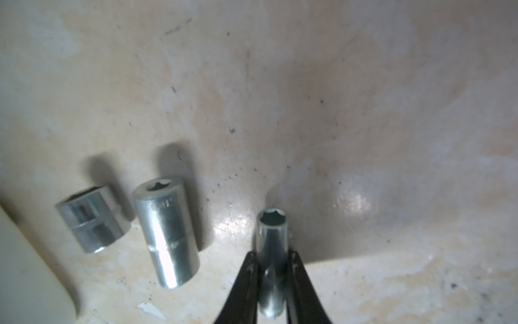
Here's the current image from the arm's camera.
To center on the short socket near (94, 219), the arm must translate left.
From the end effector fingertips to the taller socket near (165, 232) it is 0.052 m.
